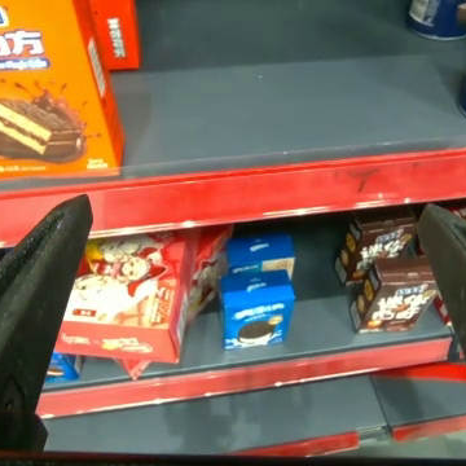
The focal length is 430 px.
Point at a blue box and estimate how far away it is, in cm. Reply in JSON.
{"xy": [256, 293], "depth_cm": 57.0}
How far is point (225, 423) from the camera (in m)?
1.007
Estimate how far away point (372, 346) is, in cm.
67.2
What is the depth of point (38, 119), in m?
0.266
